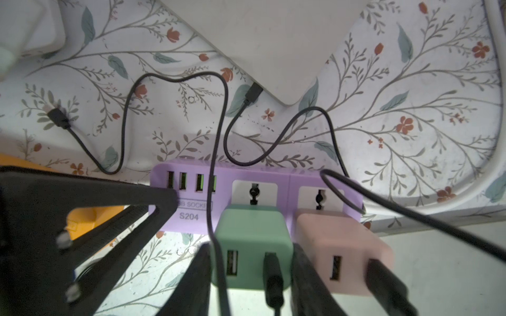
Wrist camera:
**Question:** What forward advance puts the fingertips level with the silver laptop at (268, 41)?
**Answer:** 110 millimeters

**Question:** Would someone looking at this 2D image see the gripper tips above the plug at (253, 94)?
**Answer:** no

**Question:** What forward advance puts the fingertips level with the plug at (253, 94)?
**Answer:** 95 millimeters

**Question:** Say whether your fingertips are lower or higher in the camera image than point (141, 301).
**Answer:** higher

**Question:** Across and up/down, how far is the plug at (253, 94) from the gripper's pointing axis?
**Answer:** 1 millimeter right / 63 millimeters up

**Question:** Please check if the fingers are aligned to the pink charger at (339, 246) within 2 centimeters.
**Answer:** no

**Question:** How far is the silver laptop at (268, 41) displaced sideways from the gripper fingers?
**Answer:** 13 millimeters right

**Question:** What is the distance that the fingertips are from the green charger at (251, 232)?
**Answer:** 15 millimeters

